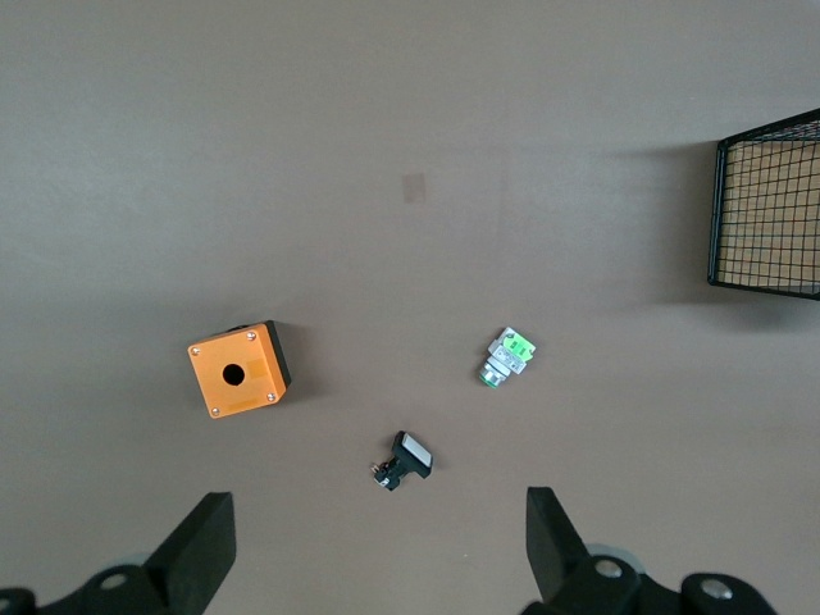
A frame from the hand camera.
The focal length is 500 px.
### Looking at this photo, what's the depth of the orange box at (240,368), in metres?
0.496 metres

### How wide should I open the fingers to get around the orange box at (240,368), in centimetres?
8.5 centimetres

